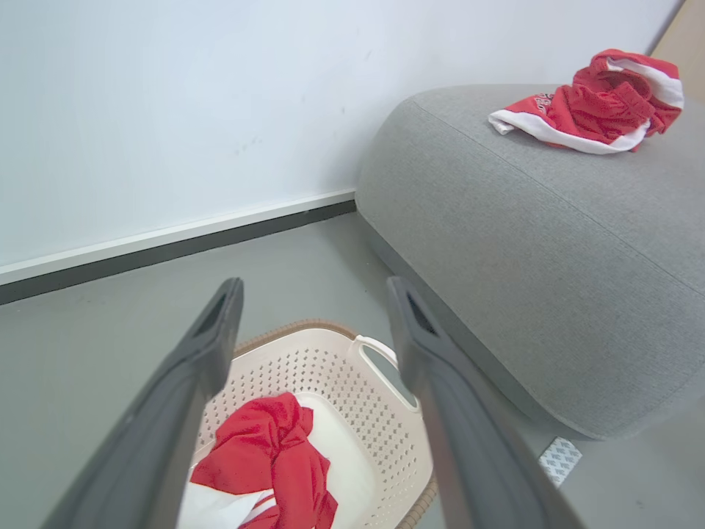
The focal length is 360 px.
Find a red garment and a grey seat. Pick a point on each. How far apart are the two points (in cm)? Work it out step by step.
Red garment: pixel (620, 103), depth ≈ 43.8 cm
Grey seat: pixel (591, 261), depth ≈ 40.4 cm
Offset in the image plane ≈ 21.8 cm
Depth offset = 43.8 - 40.4 = 3.4 cm
Total distance = √(offset in the image plane² + depth offset²) = √(21.8² + 3.4²) = 22.1 cm
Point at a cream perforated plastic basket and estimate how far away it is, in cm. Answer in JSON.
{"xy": [307, 361], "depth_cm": 50.0}
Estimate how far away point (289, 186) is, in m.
0.735
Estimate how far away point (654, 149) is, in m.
0.484
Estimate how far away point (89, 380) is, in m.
0.501
